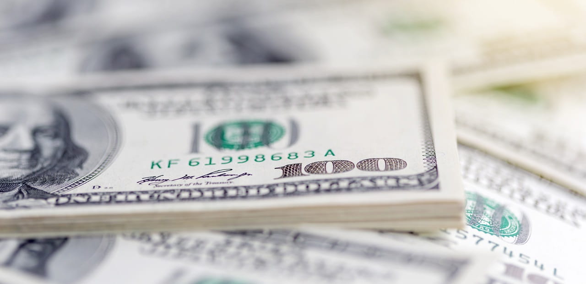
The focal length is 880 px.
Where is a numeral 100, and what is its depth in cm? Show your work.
Pixel: (343, 166)
Opposite edges: (276, 168), (406, 162)
Apparent span = √((406 - 276)² + (168 - 162)²) = 130 px
True span ≈ 2.7 cm
Depth = focal length × true span / apparent span = 880 × 2.7 / 130 = 18.3 cm
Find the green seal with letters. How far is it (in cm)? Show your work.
Pixel: (244, 134)
Opposite edges: (204, 138), (284, 131)
Apparent span = √((284 - 204)² + (138 - 131)²) = 80 px
True span ≈ 1.8 cm
Depth = focal length × true span / apparent span = 880 × 1.8 / 80 = 19.8 cm
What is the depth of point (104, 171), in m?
0.188
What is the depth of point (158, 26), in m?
0.265
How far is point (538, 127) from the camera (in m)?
0.225
